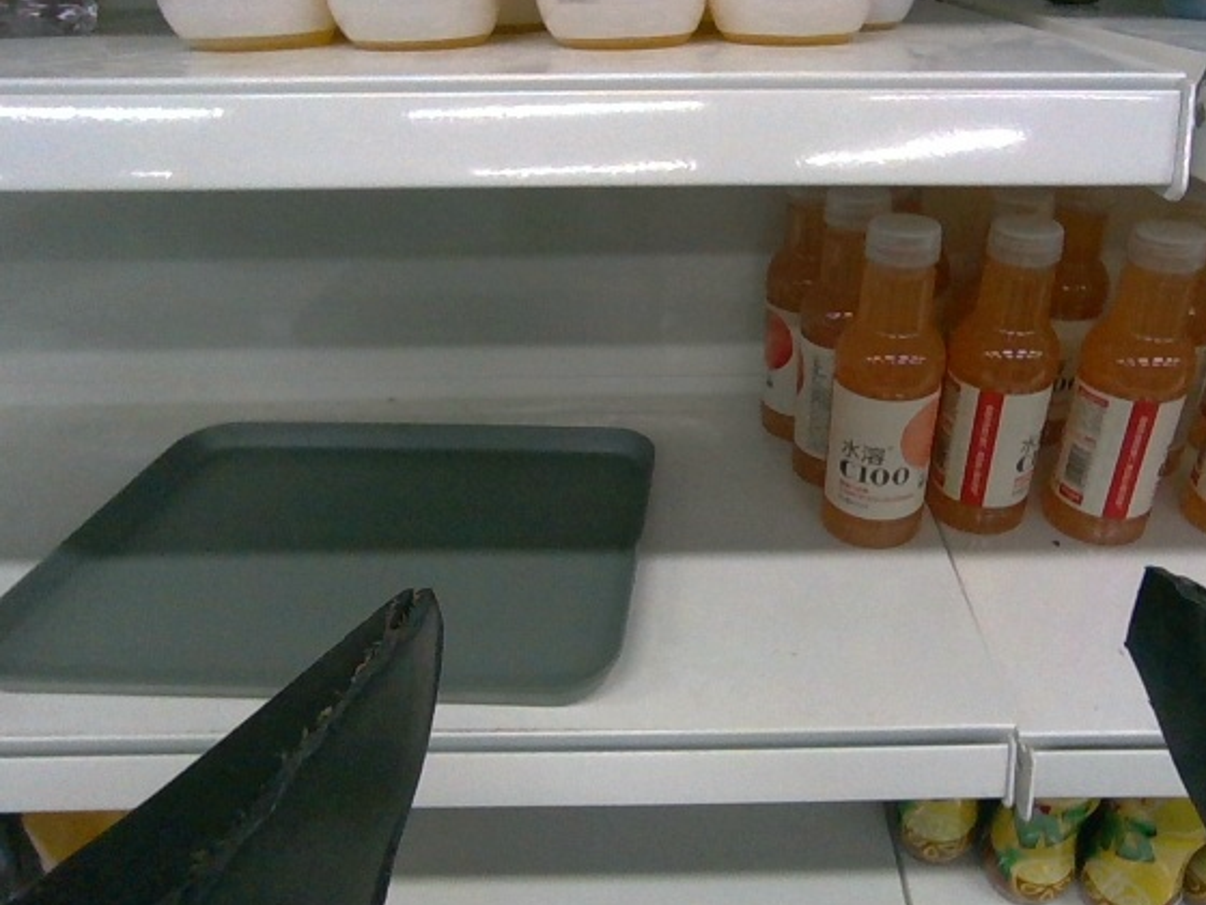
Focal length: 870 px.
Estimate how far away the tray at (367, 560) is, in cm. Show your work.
Actual size ≈ 34.6 cm
Edges: (53, 552), (635, 567)
Size in the image = √((635 − 53)² + (567 − 552)²) = 582 px
Distance = focal length × actual size / size in the image = 870 × 34.6 / 582 = 51.7 cm
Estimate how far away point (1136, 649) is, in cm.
10.2
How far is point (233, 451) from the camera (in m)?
0.631
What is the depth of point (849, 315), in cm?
54.1
